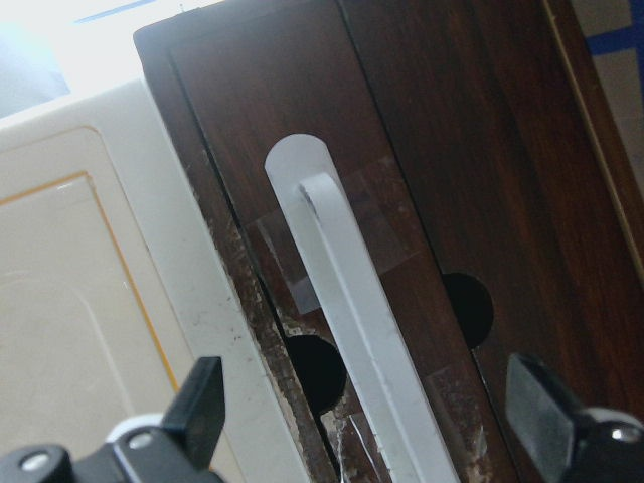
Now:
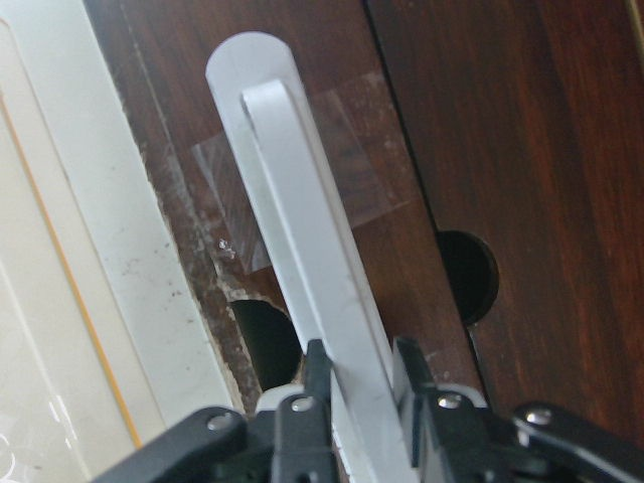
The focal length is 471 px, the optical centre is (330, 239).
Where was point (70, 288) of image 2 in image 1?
[152, 338]
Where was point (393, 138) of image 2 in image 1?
[404, 203]
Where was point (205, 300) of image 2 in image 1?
[263, 341]
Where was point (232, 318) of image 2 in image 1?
[286, 355]
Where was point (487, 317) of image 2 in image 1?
[487, 340]
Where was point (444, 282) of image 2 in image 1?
[451, 314]
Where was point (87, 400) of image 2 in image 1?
hidden
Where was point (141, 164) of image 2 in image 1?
[208, 236]
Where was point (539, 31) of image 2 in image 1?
[509, 116]
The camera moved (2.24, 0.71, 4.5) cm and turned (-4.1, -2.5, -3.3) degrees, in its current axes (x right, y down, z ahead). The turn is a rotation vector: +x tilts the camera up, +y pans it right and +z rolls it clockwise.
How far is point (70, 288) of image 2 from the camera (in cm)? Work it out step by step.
In image 1: (152, 338)
Lens distortion: small
Without the rotation = (152, 338) rotated by (4.1, 2.5, 3.3) degrees = (173, 293)
Parallax in x = 173 − 70 = 103 px
Pixels from centre = 173 − 330 = -157 px
Depth = (focal length × move right − pixels from centre × move ahead) ÷ parallax = (471 × 2.24 − (-157) × 4.5) ÷ 103 = (1055.04 − (-706.5)) ÷ 103 = 1761.54 ÷ 103 = 17.1 cm
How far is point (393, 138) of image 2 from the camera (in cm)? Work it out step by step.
In image 1: (404, 203)
Lens distortion: small
Without the rotation = (404, 203) rotated by (4.1, 2.5, 3.3) degrees = (429, 173)
Parallax in x = 429 − 393 = 36 px
Pixels from centre = 429 − 330 = 99 px
Depth = (focal length × move right − pixels from centre × move ahead) ÷ parallax = (471 × 2.24 − 99 × 4.5) ÷ 36 = (1055.04 − 445.5) ÷ 36 = 609.54 ÷ 36 = 16.9 cm
